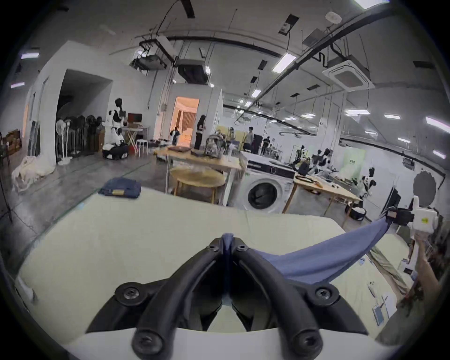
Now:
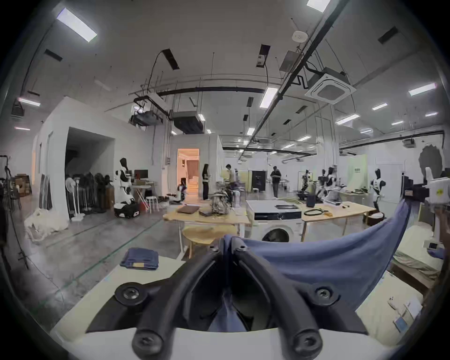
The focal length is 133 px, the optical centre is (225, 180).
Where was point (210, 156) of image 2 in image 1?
[209, 110]
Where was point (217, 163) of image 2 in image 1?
[215, 118]
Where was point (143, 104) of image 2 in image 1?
[148, 47]
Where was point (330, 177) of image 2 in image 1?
[324, 158]
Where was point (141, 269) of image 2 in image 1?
[120, 198]
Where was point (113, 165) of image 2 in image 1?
[107, 107]
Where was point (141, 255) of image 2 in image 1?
[123, 184]
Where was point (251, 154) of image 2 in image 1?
[250, 118]
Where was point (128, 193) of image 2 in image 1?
[119, 134]
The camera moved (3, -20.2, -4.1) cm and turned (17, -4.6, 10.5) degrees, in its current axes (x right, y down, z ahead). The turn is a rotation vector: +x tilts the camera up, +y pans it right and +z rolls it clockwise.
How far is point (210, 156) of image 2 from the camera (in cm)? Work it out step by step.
Same point in image 1: (209, 110)
Lens distortion: too large to triangulate
Depth by eye ≈ 626.7 cm
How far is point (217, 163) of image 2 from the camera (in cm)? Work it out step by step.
Same point in image 1: (215, 118)
Lens distortion: too large to triangulate
Depth by eye ≈ 649.1 cm
